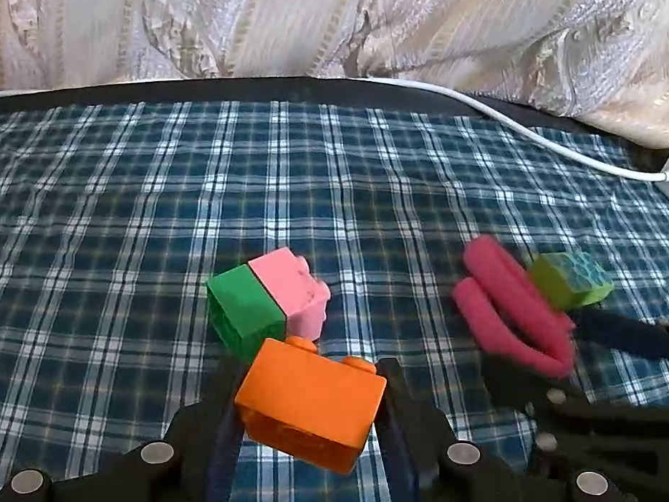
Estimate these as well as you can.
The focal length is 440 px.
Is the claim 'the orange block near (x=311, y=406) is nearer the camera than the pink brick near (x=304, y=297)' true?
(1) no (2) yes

2

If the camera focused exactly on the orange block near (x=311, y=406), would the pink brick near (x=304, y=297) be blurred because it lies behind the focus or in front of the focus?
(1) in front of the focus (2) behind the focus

2

